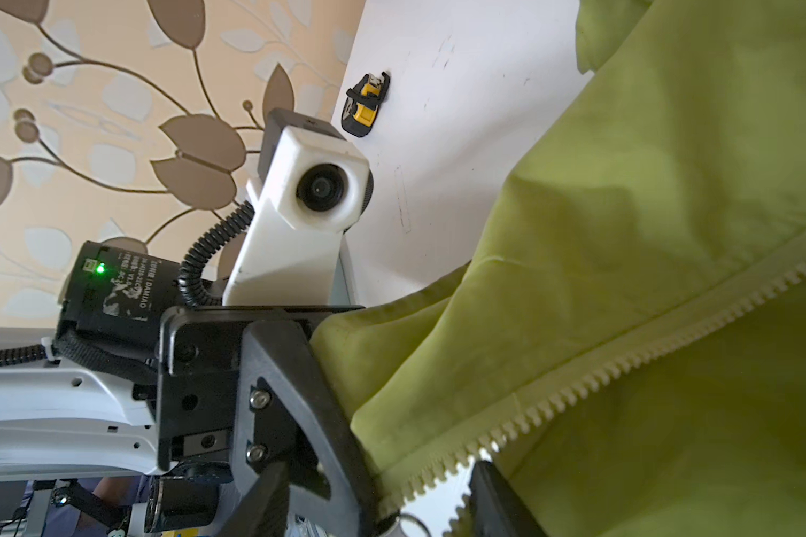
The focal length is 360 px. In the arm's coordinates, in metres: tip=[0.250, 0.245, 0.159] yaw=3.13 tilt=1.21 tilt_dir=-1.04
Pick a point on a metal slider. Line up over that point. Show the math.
Metal slider: pixel (394, 529)
Going straight down, the gripper lands at: (391, 482)
Error right in the picture ≈ -0.010 m
Error up in the picture ≈ -0.012 m
Picture right, in the arm's axes = (cos(yaw), sin(yaw)) = (cos(3.13), sin(3.13)) = (-1.000, 0.012)
Picture up, in the arm's axes = (-sin(yaw), cos(yaw)) = (-0.012, -1.000)
Move = error right × picture right + error up × picture up = -0.010 × (-1.000, 0.012) + (-0.012) × (-0.012, -1.000) = (0.010, 0.012) m
Goal = tip + move = (0.250, 0.245) + (0.010, 0.012) = (0.260, 0.257) m
Distance to move = √(0.010² + 0.012²) = 0.016 m
Lined up to begin with (within 0.02 m)? 0.016 < 0.02, so yes
